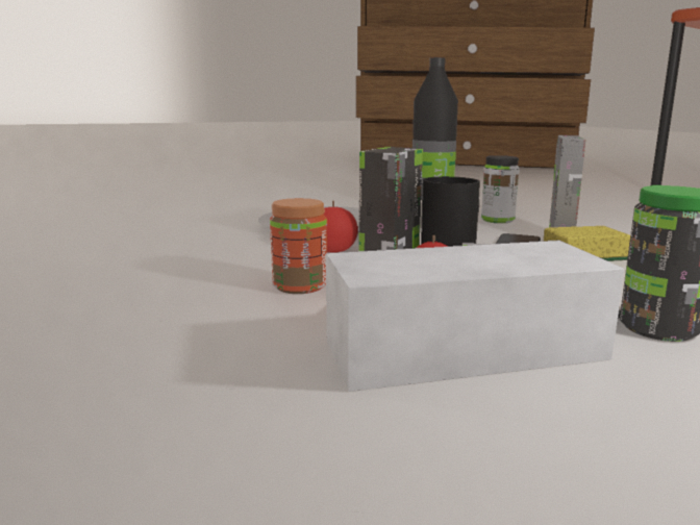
**Let me know the depth of the jar at pixel <298, 245>.**
27.1 inches

**Next, the distance between the box at pixel <390, 198> and the bottle at pixel <435, 122>.**
13.4 inches

**I want to know how far the sponge at pixel <593, 241> is from the camera.**
32.8 inches

**So how far away from us is the bottle at pixel <435, 122> in this picture?**
43.2 inches

